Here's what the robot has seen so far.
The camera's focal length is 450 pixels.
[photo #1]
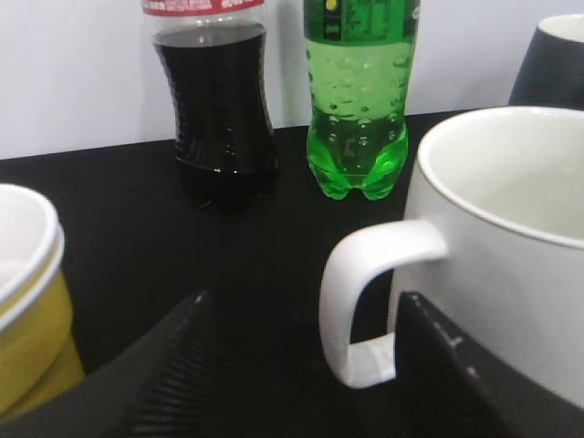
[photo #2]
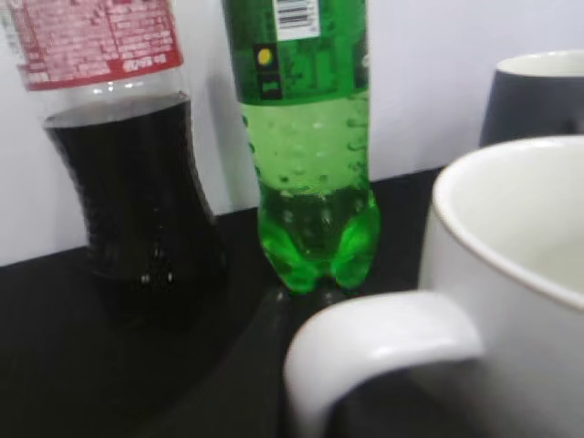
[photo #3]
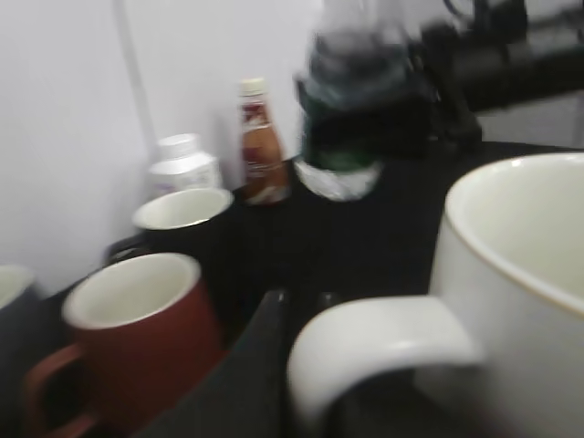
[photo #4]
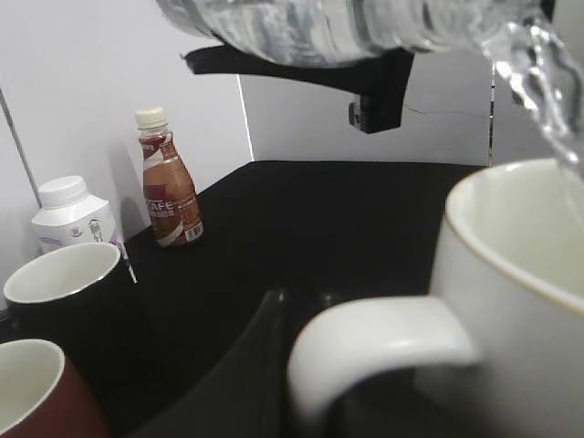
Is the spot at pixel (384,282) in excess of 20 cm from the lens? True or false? true
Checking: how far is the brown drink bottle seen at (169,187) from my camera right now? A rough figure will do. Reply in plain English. It's 50 cm away.
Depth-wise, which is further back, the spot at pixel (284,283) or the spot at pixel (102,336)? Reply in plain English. I'd go with the spot at pixel (284,283).
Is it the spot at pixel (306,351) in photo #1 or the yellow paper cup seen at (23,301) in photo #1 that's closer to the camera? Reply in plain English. Going with the yellow paper cup seen at (23,301) in photo #1.
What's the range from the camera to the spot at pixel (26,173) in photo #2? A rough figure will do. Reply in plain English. Estimated at 27 cm.
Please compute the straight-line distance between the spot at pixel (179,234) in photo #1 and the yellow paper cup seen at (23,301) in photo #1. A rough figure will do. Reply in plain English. Around 14 cm, point to point.
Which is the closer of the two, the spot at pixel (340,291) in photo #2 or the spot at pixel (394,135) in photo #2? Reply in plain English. The spot at pixel (340,291) in photo #2 is closer to the camera.
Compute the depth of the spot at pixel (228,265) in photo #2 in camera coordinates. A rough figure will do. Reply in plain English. About 25 cm from the camera.
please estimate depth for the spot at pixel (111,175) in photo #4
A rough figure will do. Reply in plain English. Roughly 54 cm.
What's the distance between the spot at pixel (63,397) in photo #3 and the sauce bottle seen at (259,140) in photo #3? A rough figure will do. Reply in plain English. ~36 cm
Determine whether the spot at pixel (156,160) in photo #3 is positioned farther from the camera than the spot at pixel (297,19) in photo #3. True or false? false
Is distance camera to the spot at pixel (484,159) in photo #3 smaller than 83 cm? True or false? true
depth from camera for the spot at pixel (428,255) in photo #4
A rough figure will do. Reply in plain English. The camera is 45 cm from the spot at pixel (428,255) in photo #4.
